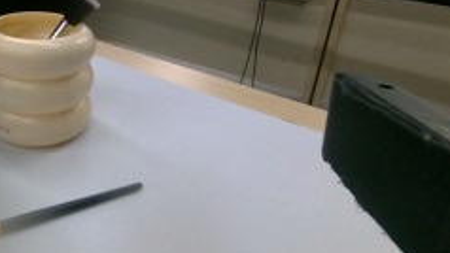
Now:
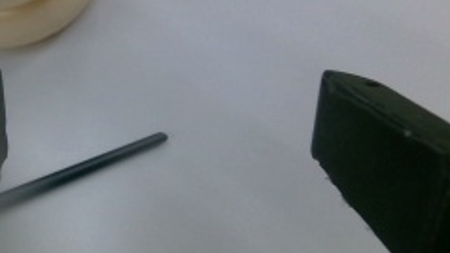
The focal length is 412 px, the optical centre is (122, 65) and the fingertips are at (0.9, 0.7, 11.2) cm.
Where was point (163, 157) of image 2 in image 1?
[139, 197]
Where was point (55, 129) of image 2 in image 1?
[64, 186]
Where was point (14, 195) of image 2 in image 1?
[18, 220]
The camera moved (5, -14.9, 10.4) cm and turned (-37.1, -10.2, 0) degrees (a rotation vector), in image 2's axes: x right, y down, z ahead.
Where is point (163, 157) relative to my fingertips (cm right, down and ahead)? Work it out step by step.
Same point in image 1: (139, 197)
Lens distortion: small
With the camera's turn undone = (139, 197) rotated by (37.1, 10.2, 0) degrees = (217, -80)
Shift in y = -80 - 157 = -237 px
Pixels from centre = -80 - 65 = -145 px
Depth = (focal length * move down - pixels from centre * move ahead) / shift = (412 * (-14.9) - (-145) * 10.4) / (-237) = (-6138.8 - (-1508)) / (-237) = -4630.8 / (-237) = 19.5 cm
Right of the camera = (x - centre x) * depth / focal length = (163 - 122) * 19.5 / 412 = 1.9 cm
Down from the camera = (y - centre y) * depth / focal length = (157 - 65) * 19.5 / 412 = 4.4 cm
From the fingertips = (right, down, depth) - fingertips = (1.9, 4.4, 19.5) - (0.9, 0.7, 11.2) = (1.0, 3.7, 8.3) cm
Between the fingers? no
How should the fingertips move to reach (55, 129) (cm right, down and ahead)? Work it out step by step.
Same point in image 1: (64, 186)
Lens distortion: small
With the camera's turn undone = (64, 186) rotated by (37.1, 10.2, 0) degrees = (140, -92)
Shift in y = -92 - 129 = -221 px
Pixels from centre = -92 - 65 = -157 px
Depth = (focal length * move down - pixels from centre * move ahead) / shift = (412 * (-14.9) - (-157) * 10.4) / (-221) = (-6138.8 - (-1632.8)) / (-221) = -4506 / (-221) = 20.4 cm
Right of the camera = (x - centre x) * depth / focal length = (55 - 122) * 20.4 / 412 = -3.3 cm
Down from the camera = (y - centre y) * depth / focal length = (129 - 65) * 20.4 / 412 = 3.2 cm
From the fingertips = (right, down, depth) - fingertips = (-3.3, 3.2, 20.4) - (0.9, 0.7, 11.2) = (-4.2, 2.5, 9.2) cm
Between the fingers? no
